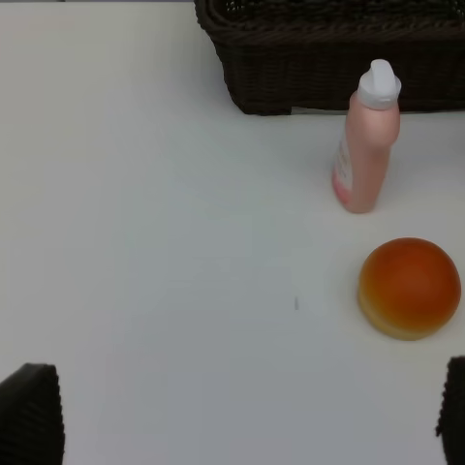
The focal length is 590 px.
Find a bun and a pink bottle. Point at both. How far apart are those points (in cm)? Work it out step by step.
Bun: pixel (409, 289), depth: about 38.5 cm
Pink bottle: pixel (365, 145), depth: about 42.0 cm
Gap across the image: about 10.0 cm
Depth gap = 42.0 - 38.5 = 3.5 cm
Straight-line distance = sqrt(gap across the image^2 + depth gap^2) = sqrt(10.0^2 + 3.5^2) = 10.6 cm
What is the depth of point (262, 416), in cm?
38.4
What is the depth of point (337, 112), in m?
0.546
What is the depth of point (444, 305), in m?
0.386
